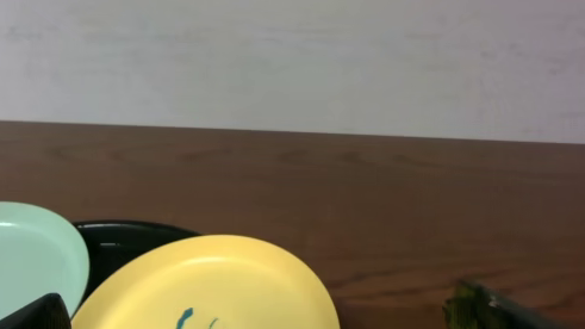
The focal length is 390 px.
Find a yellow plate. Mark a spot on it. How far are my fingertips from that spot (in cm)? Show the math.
Where the fingertips would meet: pixel (247, 319), depth ≈ 9.5 cm
Yellow plate: pixel (210, 321), depth ≈ 27.7 cm
Ahead = object depth − fingertip depth = 27.7 − 9.5 = 18.2 cm
Right of the fingertips ≈ -2.7 cm
Down from the fingertips ≈ 6.9 cm
Straight-line distance = √(ahead² + right² + down²) = √(18.2² + (-2.7)² + 6.9²) = 19.7 cm
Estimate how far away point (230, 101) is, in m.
0.59
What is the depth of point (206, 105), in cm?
60.1
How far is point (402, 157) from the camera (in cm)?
53.8
